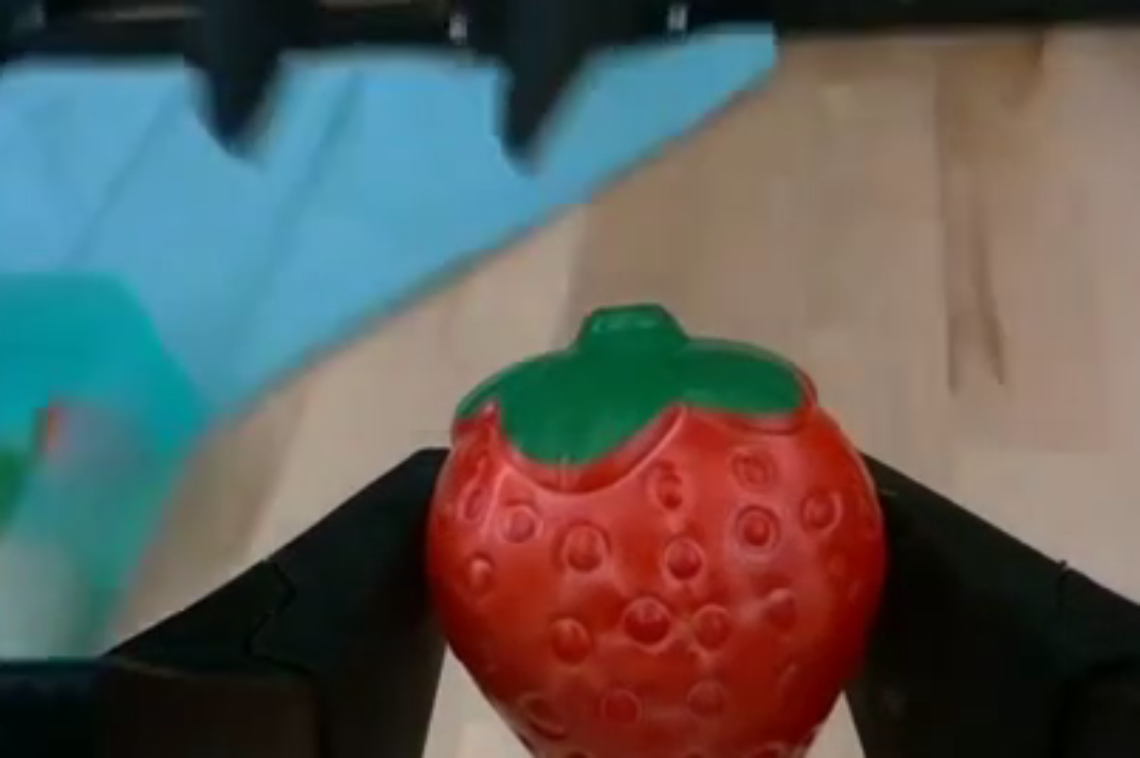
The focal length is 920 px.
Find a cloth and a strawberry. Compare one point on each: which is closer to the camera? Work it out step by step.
Cloth: at (321, 173), depth ≈ 42.3 cm
Strawberry: at (654, 561), depth ≈ 7.0 cm
Compare the depths: 7.0 < 42.3
Closer: strawberry
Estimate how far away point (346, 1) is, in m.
0.488
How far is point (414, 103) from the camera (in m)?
0.435
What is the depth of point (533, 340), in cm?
35.0
